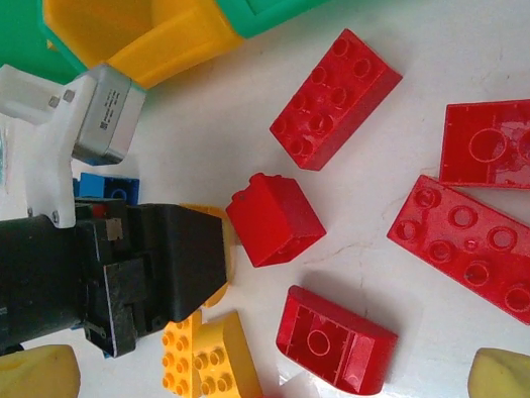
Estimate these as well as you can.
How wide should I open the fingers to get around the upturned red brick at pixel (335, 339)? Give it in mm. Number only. 36
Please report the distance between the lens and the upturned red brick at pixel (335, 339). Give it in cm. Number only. 19.3
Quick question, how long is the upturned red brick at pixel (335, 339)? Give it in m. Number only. 0.059
